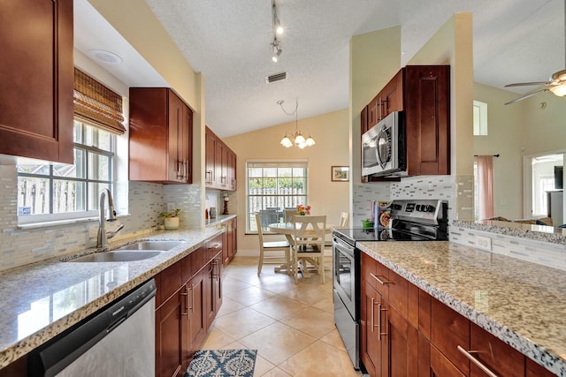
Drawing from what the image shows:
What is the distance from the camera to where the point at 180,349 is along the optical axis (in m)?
1.60

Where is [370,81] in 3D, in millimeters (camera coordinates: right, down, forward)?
(955, -1173, 2852)

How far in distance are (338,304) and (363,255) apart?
0.82m

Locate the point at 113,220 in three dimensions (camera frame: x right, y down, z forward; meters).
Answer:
(-1.14, 0.21, 1.75)

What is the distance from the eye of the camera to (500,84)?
17.8ft

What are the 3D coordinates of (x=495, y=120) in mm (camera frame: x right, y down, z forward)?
(4661, -1492, 5699)

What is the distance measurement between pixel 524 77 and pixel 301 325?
241 inches

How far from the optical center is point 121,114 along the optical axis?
7.00 feet

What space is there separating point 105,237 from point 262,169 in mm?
4010

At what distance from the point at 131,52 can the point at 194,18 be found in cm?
54

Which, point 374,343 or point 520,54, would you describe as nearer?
point 374,343

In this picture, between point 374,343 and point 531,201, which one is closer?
point 374,343

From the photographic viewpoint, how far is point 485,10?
2.79 meters

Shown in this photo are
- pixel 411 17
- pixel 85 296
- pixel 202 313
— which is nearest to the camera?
pixel 85 296

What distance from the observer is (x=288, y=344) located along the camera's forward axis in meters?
2.17

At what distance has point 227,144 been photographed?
5.46 m

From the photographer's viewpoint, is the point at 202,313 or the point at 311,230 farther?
the point at 311,230

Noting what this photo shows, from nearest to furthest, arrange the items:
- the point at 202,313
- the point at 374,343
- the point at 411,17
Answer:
the point at 374,343 → the point at 202,313 → the point at 411,17

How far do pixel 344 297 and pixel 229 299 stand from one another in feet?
5.12

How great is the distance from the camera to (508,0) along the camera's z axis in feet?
8.77

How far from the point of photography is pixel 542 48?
4.00 m

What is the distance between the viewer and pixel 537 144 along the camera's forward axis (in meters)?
5.36

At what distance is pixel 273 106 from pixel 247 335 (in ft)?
10.8
